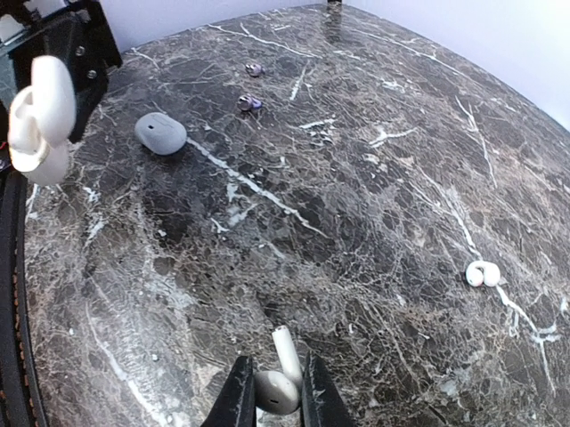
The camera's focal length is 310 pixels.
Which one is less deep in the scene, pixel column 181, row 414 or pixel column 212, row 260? pixel column 181, row 414
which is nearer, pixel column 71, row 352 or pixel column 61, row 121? pixel column 61, row 121
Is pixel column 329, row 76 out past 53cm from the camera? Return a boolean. False
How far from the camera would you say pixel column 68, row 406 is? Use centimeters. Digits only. 14.2
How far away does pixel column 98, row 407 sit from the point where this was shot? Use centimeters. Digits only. 14.4
